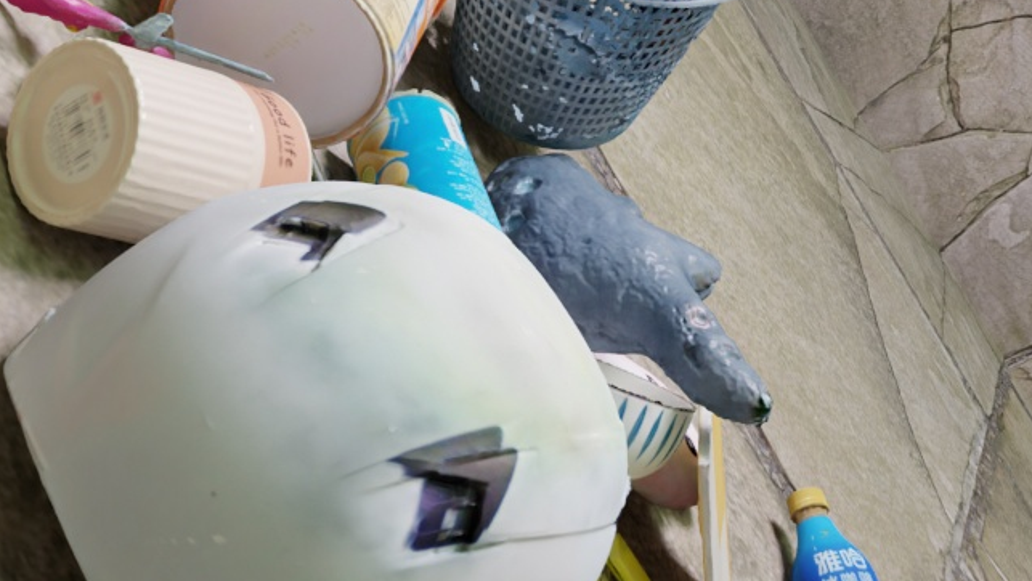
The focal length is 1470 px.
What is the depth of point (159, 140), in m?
0.601
